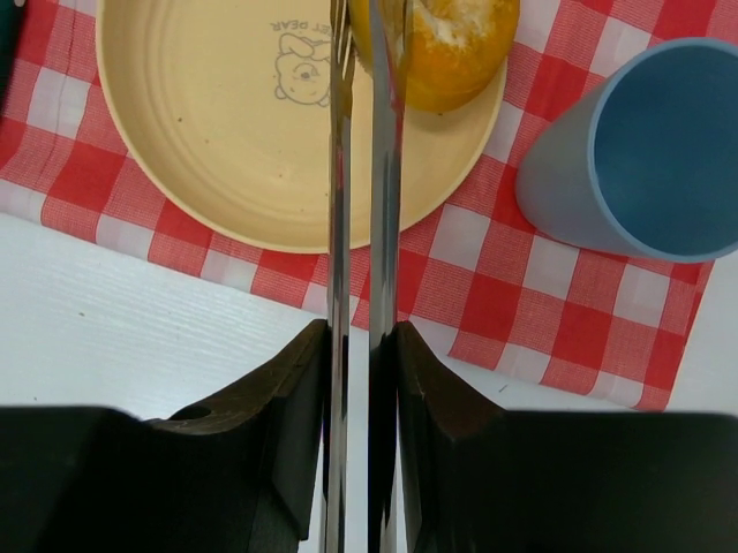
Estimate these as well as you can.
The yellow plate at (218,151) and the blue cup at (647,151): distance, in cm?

21.3 centimeters

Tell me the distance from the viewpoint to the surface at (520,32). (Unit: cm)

24.8 centimeters

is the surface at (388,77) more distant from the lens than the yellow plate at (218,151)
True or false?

false

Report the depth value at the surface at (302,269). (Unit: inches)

9.5 inches

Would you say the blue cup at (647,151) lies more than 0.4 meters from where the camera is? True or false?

false

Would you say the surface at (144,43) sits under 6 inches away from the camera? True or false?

false

